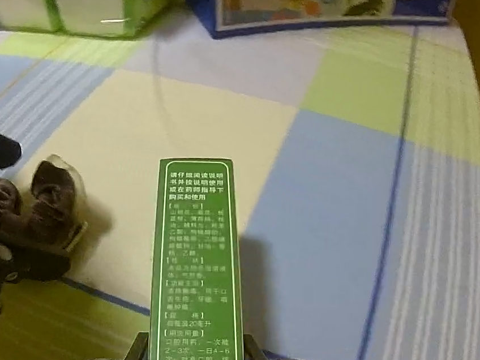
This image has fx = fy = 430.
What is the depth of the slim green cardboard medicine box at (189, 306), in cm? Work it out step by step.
Real size ≈ 2.7 cm
Endpoints: (151, 306), (241, 308)
Size in the image = √((241 − 151)² + (308 − 306)²) = 90 px
Distance = focal length × real size ÷ size in the image = 430 × 2.7 ÷ 90 = 12.9 cm
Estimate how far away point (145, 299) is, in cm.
20.6
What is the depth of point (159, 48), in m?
0.329
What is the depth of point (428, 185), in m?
0.240
